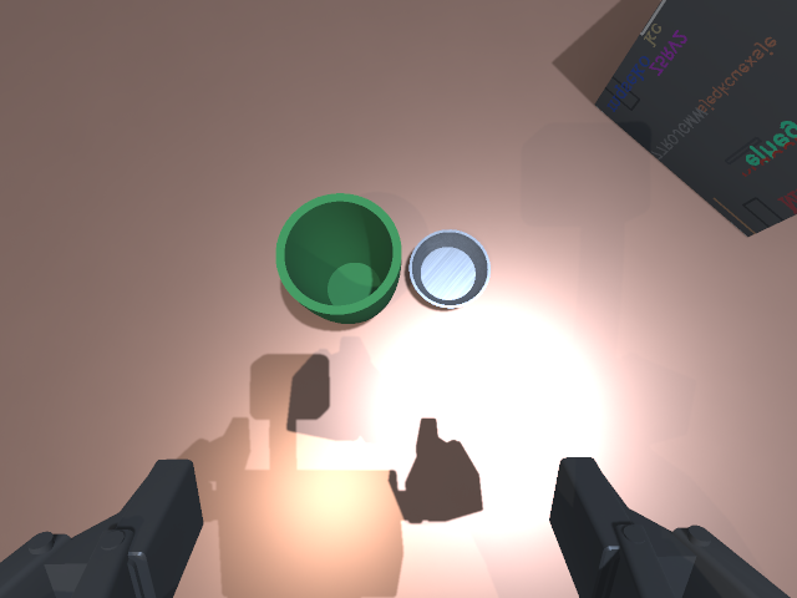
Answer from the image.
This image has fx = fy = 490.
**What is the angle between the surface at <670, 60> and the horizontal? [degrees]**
~90°

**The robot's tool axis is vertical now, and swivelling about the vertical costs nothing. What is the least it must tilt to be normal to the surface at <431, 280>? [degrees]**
~1°

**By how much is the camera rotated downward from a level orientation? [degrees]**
~78°

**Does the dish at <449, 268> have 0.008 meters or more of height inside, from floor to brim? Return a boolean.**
True

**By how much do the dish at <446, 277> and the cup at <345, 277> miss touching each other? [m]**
~0.012 meters

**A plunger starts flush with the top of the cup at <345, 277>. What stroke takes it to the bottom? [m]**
~0.082 meters

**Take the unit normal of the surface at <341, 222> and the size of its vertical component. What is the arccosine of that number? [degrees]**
~86°

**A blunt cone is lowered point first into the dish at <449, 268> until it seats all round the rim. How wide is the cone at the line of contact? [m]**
~0.049 meters

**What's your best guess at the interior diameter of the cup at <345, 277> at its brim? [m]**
~0.055 meters

